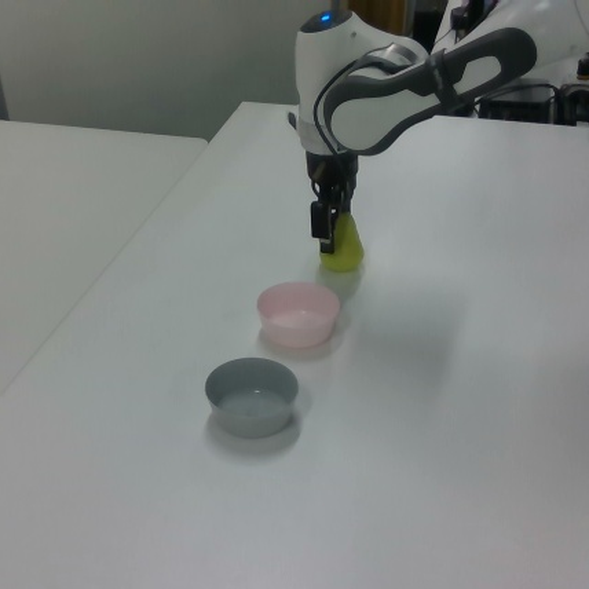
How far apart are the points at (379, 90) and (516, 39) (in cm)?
15.9
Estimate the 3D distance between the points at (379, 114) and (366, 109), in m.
0.02
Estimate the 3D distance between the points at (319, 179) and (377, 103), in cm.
23.0
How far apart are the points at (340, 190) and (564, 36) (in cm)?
40.3
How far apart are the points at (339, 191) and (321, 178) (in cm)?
4.4
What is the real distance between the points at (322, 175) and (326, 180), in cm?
1.0
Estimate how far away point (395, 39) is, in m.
1.07
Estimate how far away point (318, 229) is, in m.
1.25
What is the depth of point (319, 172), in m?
1.21
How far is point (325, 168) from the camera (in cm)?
119.8
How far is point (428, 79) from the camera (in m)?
0.95
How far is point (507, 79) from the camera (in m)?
0.93
